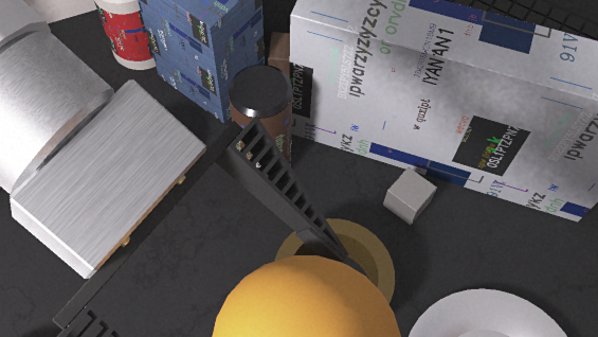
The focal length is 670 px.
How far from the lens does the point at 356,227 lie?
1.943 ft

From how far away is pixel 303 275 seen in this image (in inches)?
10.62

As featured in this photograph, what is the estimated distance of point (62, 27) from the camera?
0.748 metres

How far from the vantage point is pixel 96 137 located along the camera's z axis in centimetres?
26.3

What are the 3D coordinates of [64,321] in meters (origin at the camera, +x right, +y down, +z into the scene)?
(-0.090, 0.058, 0.253)

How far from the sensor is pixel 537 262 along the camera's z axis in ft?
2.074

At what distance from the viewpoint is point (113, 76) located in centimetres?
71.8

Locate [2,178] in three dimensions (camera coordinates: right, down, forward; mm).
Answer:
(-114, 4, 256)

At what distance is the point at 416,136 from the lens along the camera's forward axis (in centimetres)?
61.7

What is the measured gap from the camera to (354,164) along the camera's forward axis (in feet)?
2.216

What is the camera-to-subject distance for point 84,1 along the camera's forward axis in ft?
2.438

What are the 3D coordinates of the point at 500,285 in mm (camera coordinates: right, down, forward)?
(184, 107, 621)
